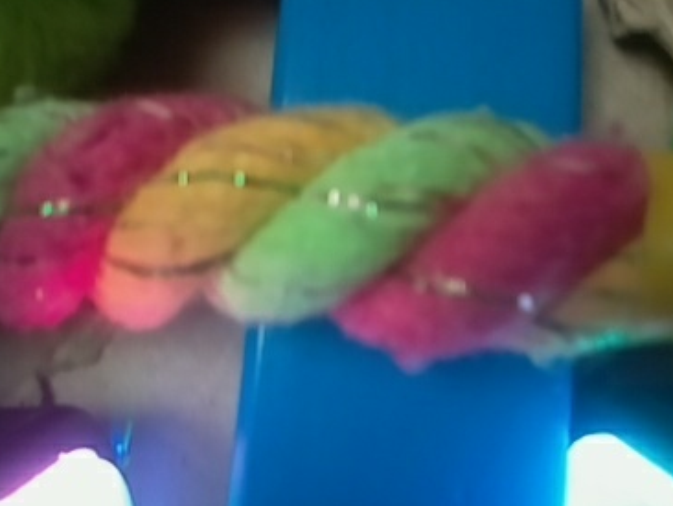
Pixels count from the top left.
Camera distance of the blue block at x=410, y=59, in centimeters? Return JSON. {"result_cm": 6.1}
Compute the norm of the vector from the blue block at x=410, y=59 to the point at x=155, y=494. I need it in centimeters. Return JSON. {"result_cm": 5.6}
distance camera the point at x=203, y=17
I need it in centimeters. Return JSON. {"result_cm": 7.6}
